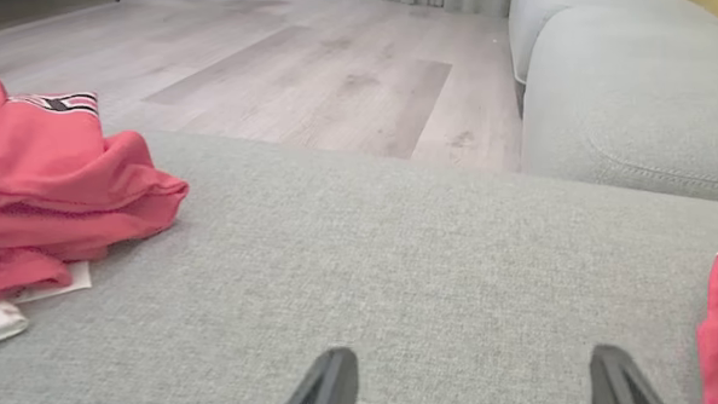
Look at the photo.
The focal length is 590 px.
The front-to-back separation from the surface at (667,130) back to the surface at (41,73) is 129.6cm.
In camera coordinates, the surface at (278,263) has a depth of 28.4cm.
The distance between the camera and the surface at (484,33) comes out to 300.2cm.
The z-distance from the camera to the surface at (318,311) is 24.7cm.
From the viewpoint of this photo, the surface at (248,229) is 31.5cm away.
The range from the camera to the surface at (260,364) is 21.9cm.
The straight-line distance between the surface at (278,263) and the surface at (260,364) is 7.1cm.
